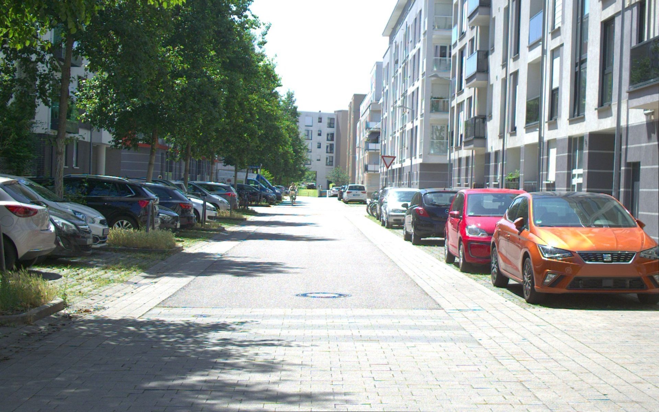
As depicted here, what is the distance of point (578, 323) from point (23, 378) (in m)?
6.53

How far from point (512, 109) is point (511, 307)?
1293 inches

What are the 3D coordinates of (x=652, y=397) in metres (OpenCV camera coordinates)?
(2.40, 1.43, 8.67)

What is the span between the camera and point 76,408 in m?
8.05

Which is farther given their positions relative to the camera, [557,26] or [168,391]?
[557,26]

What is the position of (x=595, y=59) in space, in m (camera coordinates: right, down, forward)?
(7.46, -3.94, 32.70)

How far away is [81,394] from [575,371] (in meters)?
4.12

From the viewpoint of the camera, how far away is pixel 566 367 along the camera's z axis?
10.1 metres

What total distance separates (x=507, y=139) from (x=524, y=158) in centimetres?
267

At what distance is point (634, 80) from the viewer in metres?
28.3

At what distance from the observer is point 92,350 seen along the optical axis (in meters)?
10.6

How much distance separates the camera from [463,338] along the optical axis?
39.3 ft

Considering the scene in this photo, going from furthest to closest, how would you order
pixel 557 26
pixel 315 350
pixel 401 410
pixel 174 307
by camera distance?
pixel 557 26, pixel 174 307, pixel 315 350, pixel 401 410

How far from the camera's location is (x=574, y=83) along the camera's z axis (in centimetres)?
3529

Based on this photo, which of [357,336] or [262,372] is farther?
[357,336]

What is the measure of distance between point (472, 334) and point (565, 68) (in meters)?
26.1

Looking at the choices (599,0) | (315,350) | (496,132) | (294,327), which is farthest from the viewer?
(496,132)

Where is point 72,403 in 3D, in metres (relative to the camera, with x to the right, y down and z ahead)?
(-1.77, 1.40, 8.21)

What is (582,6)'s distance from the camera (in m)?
34.5

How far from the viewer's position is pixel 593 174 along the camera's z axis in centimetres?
3208

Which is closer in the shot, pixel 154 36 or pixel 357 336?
pixel 357 336

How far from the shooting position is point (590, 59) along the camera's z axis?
110 feet

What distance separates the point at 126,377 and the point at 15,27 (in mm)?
6808
